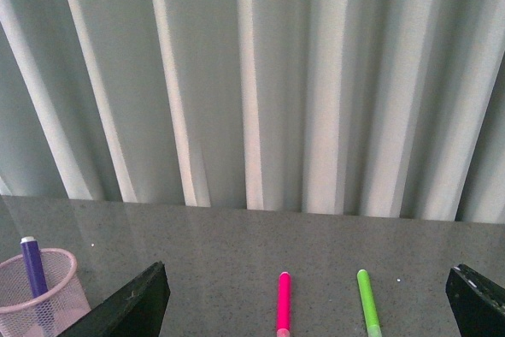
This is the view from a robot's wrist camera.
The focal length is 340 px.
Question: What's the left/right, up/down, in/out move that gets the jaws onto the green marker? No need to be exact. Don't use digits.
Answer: right eleven centimetres, then down twenty-six centimetres, then forward twenty-four centimetres

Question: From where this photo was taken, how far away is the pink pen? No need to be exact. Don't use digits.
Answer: forty-four centimetres

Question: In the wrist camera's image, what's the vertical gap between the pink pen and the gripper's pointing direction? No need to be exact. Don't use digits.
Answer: down twenty-six centimetres

